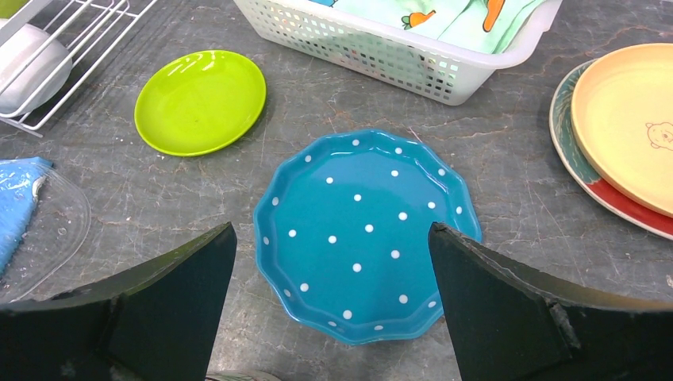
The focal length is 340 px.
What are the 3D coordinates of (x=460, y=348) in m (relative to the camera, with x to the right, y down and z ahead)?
(0.042, 0.052, 0.113)

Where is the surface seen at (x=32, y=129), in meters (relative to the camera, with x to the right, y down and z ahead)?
(-0.353, -0.072, 0.397)

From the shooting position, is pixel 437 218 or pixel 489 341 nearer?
pixel 489 341

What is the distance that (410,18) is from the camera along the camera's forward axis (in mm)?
393

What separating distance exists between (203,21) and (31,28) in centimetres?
19.0

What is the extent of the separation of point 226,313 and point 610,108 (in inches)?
16.65

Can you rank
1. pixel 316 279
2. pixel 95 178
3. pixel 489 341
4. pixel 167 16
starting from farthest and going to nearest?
pixel 167 16 > pixel 95 178 > pixel 316 279 > pixel 489 341

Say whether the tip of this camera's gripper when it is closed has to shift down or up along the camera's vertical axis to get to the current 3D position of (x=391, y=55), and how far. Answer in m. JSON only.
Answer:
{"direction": "up", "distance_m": 0.149}

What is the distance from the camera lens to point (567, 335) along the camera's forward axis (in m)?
0.061

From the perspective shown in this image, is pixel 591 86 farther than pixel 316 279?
Yes

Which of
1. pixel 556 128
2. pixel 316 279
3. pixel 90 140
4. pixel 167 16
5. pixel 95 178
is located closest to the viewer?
pixel 316 279

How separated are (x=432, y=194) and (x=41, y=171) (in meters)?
0.413

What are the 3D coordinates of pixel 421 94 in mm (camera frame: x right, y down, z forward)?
(95, -107, 379)

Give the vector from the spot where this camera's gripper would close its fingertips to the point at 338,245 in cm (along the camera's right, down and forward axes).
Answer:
(0.5, 3.2, 15.9)

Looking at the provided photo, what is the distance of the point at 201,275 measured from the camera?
112 mm

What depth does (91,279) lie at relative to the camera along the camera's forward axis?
320 mm

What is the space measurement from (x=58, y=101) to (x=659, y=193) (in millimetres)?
650

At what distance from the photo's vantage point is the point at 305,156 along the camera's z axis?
0.338m

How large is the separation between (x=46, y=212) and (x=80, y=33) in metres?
0.279

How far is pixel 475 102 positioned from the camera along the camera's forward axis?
0.379 meters

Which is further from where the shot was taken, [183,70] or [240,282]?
[183,70]

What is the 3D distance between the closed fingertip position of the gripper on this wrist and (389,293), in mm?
161

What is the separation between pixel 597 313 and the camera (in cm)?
5.4

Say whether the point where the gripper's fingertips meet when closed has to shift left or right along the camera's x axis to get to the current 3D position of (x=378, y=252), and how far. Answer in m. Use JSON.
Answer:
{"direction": "right", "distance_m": 0.040}

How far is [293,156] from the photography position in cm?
33.6

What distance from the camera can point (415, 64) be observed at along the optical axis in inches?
12.91

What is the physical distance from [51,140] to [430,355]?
468 mm
